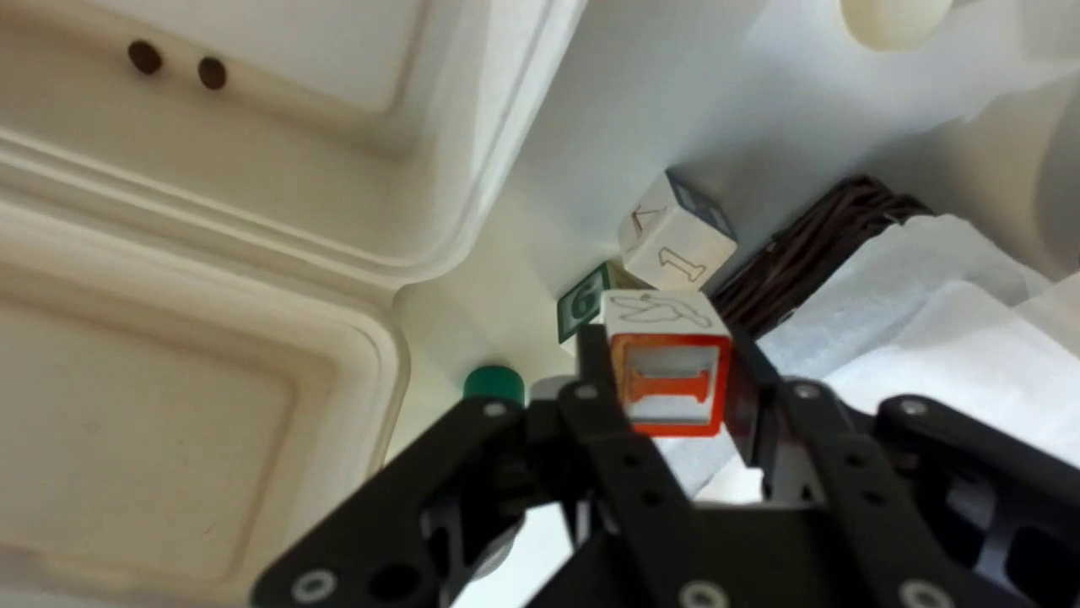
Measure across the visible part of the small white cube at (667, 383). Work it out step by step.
Actual size ≈ 4.0 cm
Endpoints: (667, 292), (667, 437)
Apparent size = 437 - 292 = 145 px
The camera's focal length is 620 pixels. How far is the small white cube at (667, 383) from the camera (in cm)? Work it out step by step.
Depth = focal length × actual size / apparent size = 620 × 4.0 / 145 = 17.1 cm
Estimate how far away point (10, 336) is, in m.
0.202
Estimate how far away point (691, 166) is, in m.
0.230
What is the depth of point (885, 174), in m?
0.234
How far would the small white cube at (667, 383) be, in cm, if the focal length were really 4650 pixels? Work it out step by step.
Depth = focal length × actual size / apparent size = 4650 × 4.0 / 145 = 128.3 cm
